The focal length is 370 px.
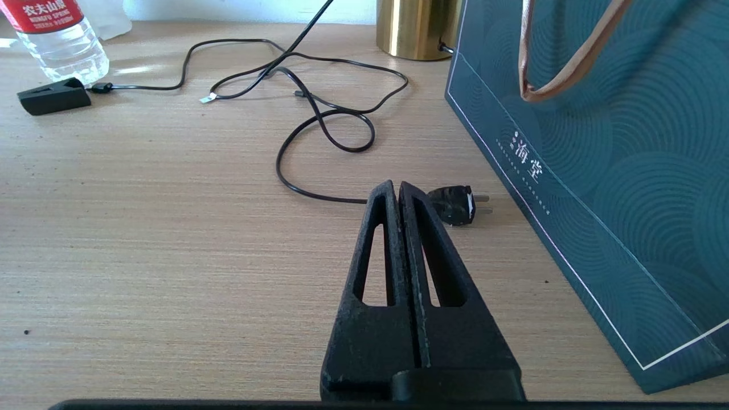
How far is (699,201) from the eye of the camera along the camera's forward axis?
0.158 metres

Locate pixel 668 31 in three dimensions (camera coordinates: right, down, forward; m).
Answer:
(0.132, -0.077, 0.160)

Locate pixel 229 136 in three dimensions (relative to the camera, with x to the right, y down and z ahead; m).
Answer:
(-0.130, -0.067, 0.350)

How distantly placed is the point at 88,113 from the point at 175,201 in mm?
184

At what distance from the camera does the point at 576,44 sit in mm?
211

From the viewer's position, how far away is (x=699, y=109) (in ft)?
0.501

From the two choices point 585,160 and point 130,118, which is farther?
point 130,118

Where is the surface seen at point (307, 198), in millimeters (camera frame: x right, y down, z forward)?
(-47, -7, 299)

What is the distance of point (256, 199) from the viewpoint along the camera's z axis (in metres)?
0.298

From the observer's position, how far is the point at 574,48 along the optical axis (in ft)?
0.697

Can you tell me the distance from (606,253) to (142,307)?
0.932 ft

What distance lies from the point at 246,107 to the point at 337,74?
11.7 centimetres

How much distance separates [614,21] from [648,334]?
157 millimetres

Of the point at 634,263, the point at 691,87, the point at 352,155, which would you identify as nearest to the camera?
the point at 691,87

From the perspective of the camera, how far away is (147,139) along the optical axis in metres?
0.350

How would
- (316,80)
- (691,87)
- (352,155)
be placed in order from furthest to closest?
(316,80)
(352,155)
(691,87)

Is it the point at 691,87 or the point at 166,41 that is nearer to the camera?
the point at 691,87

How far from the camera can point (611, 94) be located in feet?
0.635

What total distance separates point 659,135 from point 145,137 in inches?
15.49

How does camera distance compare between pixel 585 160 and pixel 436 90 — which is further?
pixel 436 90

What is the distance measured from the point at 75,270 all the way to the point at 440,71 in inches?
15.70

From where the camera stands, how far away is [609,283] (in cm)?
21.3

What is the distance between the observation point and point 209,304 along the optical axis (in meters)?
0.234
